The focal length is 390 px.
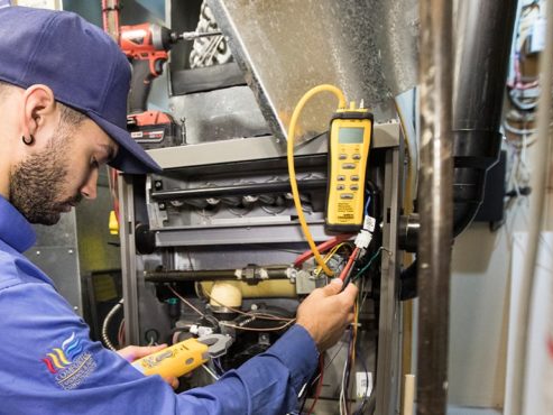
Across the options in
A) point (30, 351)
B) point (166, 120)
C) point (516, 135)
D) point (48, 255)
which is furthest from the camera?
point (516, 135)

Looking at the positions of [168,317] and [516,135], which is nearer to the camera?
[168,317]

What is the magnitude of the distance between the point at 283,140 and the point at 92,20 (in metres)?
1.14

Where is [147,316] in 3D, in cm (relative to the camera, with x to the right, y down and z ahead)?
(-40, 33, 112)

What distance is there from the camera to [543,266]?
901mm

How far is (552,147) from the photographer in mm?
375

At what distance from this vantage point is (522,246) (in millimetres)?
1664

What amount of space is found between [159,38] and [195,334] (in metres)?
0.83

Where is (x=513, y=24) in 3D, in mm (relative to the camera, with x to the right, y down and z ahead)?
(402, -322, 762)

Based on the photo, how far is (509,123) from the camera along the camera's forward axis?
5.53 feet

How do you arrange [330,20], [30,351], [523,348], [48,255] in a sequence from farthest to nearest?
[48,255]
[330,20]
[30,351]
[523,348]

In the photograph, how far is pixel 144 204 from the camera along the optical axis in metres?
1.10

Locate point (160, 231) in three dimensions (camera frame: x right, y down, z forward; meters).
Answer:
(-0.32, 0.07, 1.03)

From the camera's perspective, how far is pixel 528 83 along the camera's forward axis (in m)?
1.65

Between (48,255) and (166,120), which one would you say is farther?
(48,255)

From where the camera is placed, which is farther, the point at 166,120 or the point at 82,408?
the point at 166,120

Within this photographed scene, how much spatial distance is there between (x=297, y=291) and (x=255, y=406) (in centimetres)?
30

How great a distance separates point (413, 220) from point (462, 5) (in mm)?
683

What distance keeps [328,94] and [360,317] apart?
57cm

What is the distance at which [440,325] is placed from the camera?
0.23m

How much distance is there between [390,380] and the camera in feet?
3.12

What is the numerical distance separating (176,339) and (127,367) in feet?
1.57

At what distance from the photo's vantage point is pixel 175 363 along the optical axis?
836 millimetres
